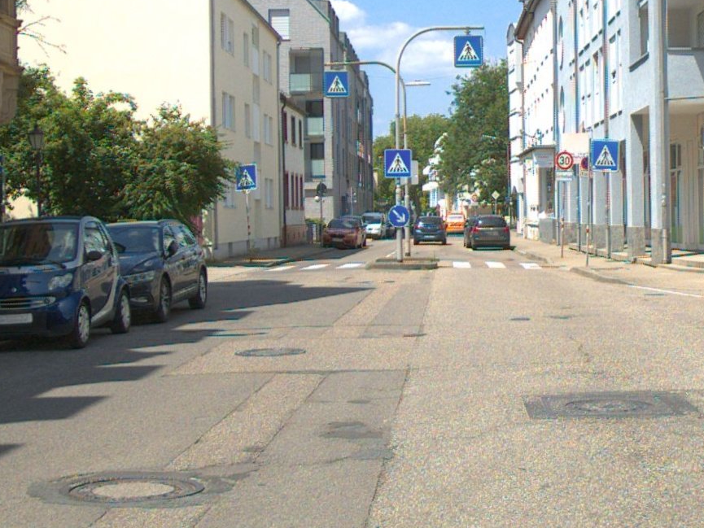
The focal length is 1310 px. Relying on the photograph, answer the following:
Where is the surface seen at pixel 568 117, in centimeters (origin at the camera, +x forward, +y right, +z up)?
(5190, 863, 559)

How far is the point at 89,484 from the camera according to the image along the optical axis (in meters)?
7.69

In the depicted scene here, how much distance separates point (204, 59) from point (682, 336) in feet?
109

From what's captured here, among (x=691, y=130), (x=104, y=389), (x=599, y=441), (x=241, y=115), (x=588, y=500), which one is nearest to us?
(x=588, y=500)

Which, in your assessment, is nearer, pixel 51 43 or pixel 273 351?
pixel 273 351

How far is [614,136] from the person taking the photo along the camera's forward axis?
129 feet

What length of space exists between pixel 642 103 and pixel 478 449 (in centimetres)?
2695

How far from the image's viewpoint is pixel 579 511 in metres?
6.63

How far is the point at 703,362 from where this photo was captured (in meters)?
12.4

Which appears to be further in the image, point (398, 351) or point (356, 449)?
point (398, 351)

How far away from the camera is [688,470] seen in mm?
7484

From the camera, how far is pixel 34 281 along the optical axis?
16.1 metres

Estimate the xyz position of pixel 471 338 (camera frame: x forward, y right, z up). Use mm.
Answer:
(15395, 1405, -829)

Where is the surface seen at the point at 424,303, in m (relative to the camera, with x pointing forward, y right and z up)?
(21.78, 1.20, -0.64)

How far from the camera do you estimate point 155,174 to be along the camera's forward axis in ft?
137

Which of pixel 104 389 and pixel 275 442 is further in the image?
pixel 104 389

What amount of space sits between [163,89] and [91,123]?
14.4 feet

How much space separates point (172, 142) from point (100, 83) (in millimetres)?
6045

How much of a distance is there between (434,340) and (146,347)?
3464mm

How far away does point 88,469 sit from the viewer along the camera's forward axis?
8.42 metres

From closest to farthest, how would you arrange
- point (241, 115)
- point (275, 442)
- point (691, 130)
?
point (275, 442), point (691, 130), point (241, 115)

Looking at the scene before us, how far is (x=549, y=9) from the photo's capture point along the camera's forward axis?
5803cm

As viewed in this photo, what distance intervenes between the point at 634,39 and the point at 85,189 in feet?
58.5
